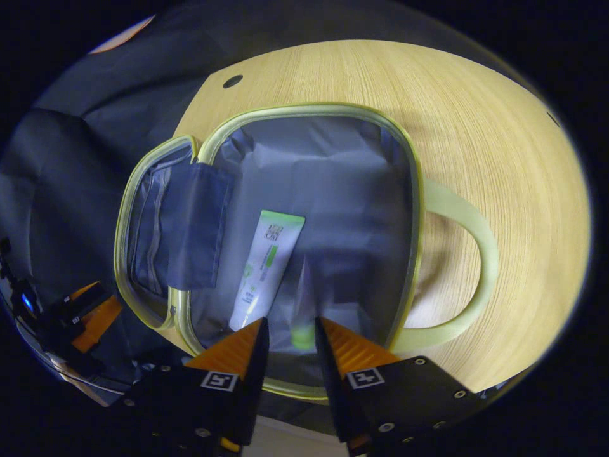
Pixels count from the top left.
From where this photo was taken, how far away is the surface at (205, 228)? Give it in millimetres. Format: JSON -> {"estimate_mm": 209}
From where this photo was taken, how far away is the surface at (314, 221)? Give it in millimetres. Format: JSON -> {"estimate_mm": 208}
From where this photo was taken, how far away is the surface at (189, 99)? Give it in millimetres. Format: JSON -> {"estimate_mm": 429}
